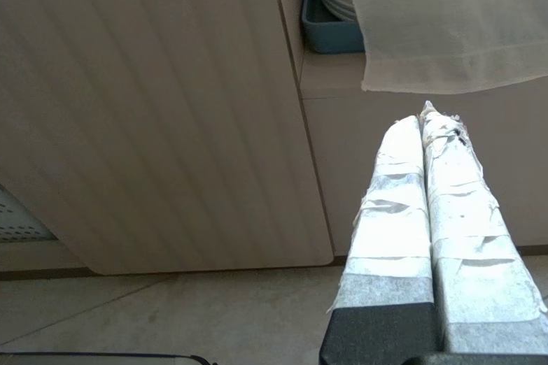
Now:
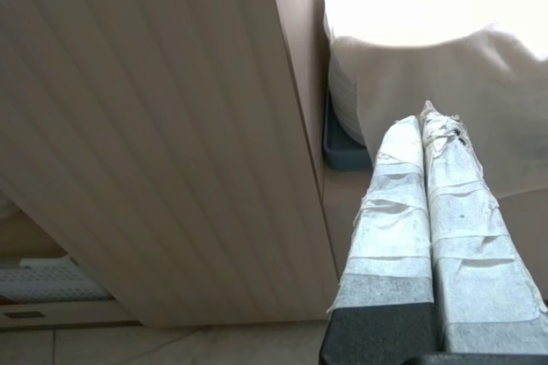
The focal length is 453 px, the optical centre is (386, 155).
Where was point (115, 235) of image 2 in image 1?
[35, 136]
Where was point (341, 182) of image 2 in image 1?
[324, 65]
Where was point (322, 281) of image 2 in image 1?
[304, 209]
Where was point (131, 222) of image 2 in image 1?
[52, 114]
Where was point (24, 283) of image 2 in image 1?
out of view
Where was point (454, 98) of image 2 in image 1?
out of view
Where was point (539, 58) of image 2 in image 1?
out of view
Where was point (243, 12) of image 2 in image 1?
out of view
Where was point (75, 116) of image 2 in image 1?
out of view
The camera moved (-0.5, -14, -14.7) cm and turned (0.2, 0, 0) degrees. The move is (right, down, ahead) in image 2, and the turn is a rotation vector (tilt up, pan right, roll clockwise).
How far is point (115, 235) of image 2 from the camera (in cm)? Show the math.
In image 1: (35, 136)
Lens distortion: too large to triangulate
Depth ≈ 66.2 cm
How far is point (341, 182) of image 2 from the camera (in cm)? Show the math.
In image 1: (324, 65)
Lens distortion: small
Without the rotation = (324, 65) rotated by (-0.2, 0, 0) degrees = (324, 67)
Shift in y = 67 − 182 = -115 px
Pixels from centre = 67 − 155 = -88 px
Depth = (focal length × move down − pixels from centre × move ahead) / shift = (453 × (-14) − (-88) × (-14.7)) / (-115) = (-6342 − 1293.6) / (-115) = -7635.6 / (-115) = 66.4 cm
